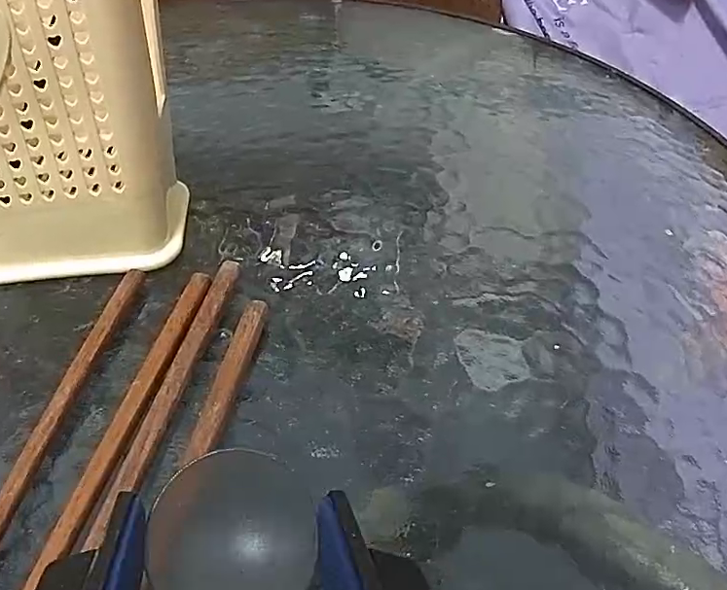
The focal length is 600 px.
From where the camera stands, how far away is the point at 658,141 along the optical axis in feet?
1.142

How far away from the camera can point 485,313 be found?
0.214 meters

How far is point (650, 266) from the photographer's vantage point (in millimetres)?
245

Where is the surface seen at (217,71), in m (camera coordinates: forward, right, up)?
(0.387, -0.094, 0.157)

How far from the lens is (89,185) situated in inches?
7.59

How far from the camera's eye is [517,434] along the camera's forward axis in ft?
0.574

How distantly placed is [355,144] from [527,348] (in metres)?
0.152

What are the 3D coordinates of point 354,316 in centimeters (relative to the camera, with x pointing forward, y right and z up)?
(20.9, -0.3, -0.7)

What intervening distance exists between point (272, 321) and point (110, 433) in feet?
0.230

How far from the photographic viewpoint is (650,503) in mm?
159

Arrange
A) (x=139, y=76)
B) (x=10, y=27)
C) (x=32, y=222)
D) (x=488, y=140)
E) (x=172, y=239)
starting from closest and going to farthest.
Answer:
(x=10, y=27)
(x=139, y=76)
(x=32, y=222)
(x=172, y=239)
(x=488, y=140)

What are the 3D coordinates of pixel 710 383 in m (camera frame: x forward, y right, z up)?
(0.197, 0.133, -0.029)

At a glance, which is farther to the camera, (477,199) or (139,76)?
(477,199)

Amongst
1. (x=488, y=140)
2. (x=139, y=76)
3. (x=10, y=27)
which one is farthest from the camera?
(x=488, y=140)

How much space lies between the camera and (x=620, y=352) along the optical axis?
8.07 inches

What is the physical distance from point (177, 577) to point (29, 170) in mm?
149

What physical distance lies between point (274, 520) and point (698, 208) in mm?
282

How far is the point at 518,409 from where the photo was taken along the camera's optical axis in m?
0.182

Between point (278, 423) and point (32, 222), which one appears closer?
point (278, 423)

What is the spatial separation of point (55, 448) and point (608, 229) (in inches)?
9.63

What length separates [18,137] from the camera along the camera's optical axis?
6.84 inches
